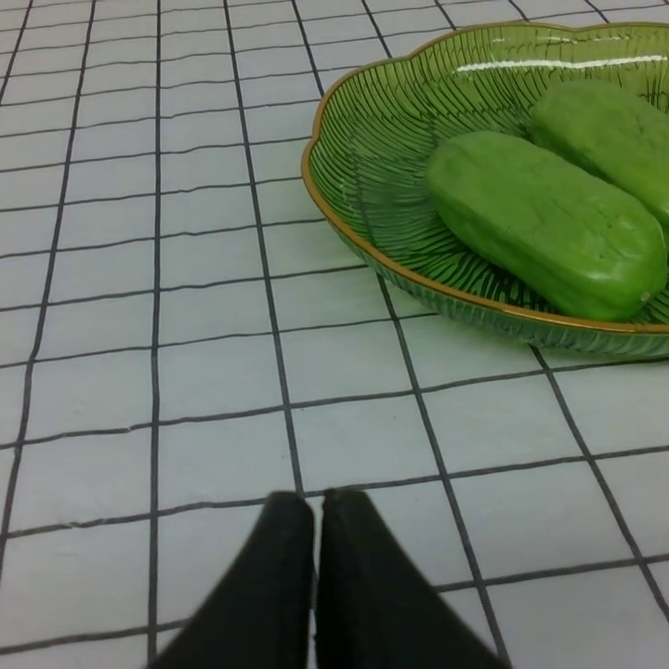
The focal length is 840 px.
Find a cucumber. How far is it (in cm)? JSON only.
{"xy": [552, 224], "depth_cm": 30.0}
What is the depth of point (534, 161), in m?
0.32
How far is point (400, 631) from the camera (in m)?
0.08
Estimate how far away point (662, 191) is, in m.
0.32
